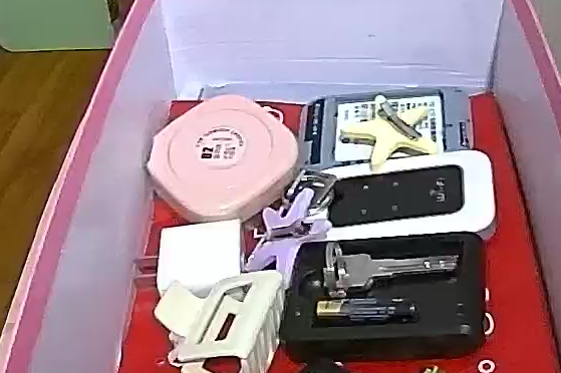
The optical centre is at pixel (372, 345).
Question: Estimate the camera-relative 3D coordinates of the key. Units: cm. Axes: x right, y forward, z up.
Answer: (0.7, 34.6, 0.9)

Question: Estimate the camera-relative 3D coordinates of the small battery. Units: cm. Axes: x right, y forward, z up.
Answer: (-0.4, 32.8, -1.0)

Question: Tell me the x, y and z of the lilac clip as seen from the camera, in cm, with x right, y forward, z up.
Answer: (-4.1, 36.5, 3.0)

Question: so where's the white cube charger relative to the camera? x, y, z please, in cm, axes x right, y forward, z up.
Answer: (-8.5, 35.3, 1.2)

